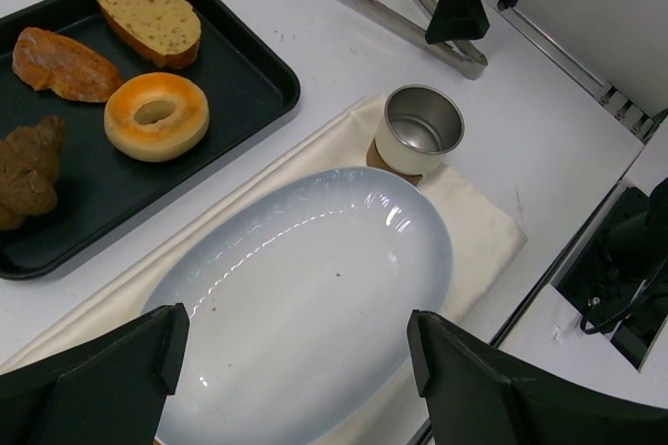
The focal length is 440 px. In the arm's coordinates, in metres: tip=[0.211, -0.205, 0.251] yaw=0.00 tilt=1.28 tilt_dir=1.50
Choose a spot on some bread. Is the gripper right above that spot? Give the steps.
Bread: at (67, 62)
Spot straight below the gripper: (247, 393)
Offset right in the image ≈ -0.189 m
Offset up in the image ≈ 0.292 m
Image right, in the arm's axes = (cos(yaw), sin(yaw)) = (cos(0.00), sin(0.00)) = (1.000, 0.000)
Image up, in the arm's axes = (-sin(yaw), cos(yaw)) = (0.000, 1.000)
Move = offset right × image right + offset up × image up = -0.189 × (1.000, 0.000) + 0.292 × (0.000, 1.000) = (-0.189, 0.292) m
Target = tip + move = (0.211, -0.205) + (-0.189, 0.292) = (0.022, 0.087) m
Length of the move = √((-0.189)² + 0.292²) = 0.348 m
Lined up (within 0.02 m)? 0.348 ≥ 0.02, so no
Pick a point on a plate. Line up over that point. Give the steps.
Plate: at (303, 301)
Spot straight below the gripper: (247, 393)
Offset right in the image ≈ 0.045 m
Offset up in the image ≈ 0.082 m
Image right, in the arm's axes = (cos(yaw), sin(yaw)) = (cos(0.00), sin(0.00)) = (1.000, 0.000)
Image up, in the arm's axes = (-sin(yaw), cos(yaw)) = (0.000, 1.000)
Move = offset right × image right + offset up × image up = 0.045 × (1.000, 0.000) + 0.082 × (0.000, 1.000) = (0.045, 0.082) m
Target = tip + move = (0.211, -0.205) + (0.045, 0.082) = (0.256, -0.123) m
Length of the move = √(0.045² + 0.082²) = 0.094 m
Lined up before moving (within 0.02 m)? 0.094 ≥ 0.02, so no
